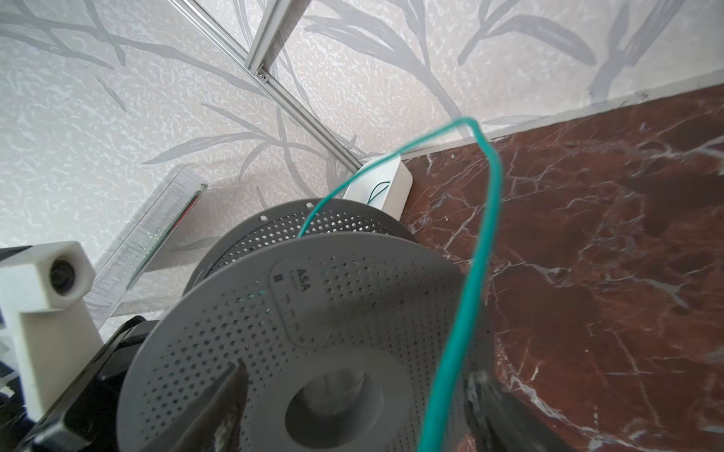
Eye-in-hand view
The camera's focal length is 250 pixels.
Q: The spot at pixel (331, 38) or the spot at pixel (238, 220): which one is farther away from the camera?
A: The spot at pixel (238, 220)
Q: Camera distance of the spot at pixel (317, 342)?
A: About 121 mm
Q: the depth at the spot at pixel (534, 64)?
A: About 364 mm
